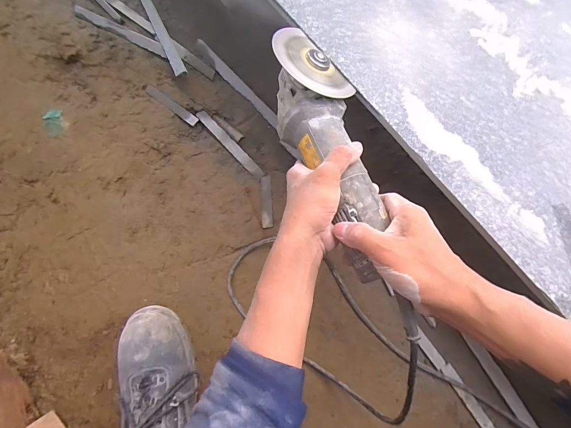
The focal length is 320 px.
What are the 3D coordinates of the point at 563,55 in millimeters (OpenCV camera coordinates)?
(314, -180, 360)

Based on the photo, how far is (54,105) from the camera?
60.7 cm

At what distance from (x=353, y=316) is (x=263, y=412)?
11.36 inches

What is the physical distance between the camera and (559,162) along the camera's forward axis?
0.345 metres

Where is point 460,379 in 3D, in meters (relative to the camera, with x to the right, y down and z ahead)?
(0.274, 0.259, 0.501)

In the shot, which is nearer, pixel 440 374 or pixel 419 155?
pixel 419 155

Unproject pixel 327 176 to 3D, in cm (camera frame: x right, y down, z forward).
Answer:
(4.0, -3.5, 30.3)

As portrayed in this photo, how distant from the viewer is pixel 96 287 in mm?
553

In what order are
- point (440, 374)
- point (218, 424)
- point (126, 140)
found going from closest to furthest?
point (218, 424)
point (440, 374)
point (126, 140)

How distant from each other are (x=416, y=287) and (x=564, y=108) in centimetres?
28.5

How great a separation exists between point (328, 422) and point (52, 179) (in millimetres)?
634

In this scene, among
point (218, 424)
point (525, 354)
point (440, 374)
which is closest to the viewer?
point (525, 354)

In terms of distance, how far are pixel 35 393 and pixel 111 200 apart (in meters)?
0.343

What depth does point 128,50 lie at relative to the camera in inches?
24.10

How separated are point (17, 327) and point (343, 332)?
0.561 meters

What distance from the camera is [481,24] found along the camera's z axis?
373 mm

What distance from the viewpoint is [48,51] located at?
620 mm

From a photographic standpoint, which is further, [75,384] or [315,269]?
[75,384]

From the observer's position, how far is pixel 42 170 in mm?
589

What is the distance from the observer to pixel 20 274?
0.569m

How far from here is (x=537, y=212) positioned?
339 mm

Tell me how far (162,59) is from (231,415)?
601 millimetres

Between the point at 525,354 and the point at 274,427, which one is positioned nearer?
the point at 525,354
